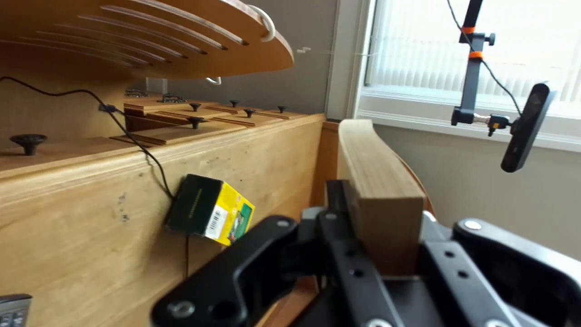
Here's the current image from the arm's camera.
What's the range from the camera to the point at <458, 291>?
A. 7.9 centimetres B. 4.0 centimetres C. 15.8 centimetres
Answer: A
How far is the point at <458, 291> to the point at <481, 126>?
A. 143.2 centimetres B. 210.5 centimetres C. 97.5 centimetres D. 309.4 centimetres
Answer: C
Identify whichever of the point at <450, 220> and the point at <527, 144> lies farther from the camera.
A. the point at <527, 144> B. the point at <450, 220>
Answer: B
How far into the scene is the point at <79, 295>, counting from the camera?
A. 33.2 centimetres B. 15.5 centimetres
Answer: A
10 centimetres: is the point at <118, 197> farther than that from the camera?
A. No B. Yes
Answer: B
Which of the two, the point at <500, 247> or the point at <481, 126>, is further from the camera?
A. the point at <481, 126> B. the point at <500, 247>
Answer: A
